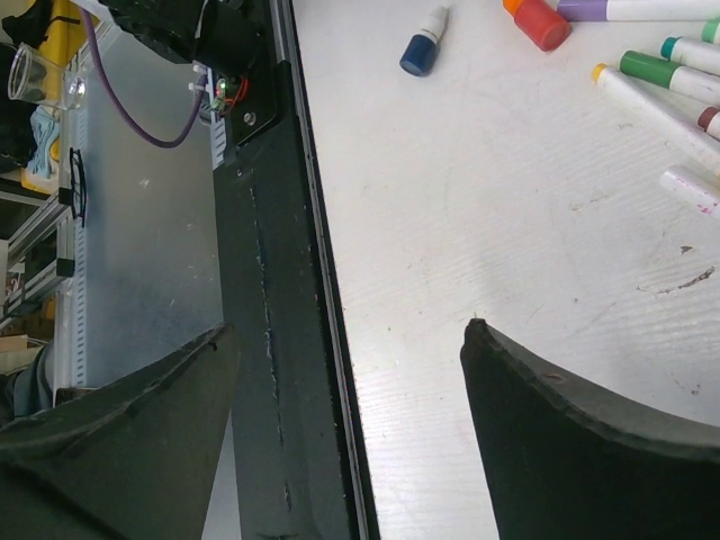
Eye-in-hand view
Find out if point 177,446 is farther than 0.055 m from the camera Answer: Yes
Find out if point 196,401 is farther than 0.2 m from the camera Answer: No
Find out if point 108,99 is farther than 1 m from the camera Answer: No
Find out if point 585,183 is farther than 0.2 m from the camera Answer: Yes
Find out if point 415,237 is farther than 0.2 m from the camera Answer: Yes
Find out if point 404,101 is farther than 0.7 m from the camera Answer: No
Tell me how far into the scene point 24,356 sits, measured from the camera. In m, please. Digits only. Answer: 1.168
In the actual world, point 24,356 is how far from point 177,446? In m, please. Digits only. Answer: 1.342
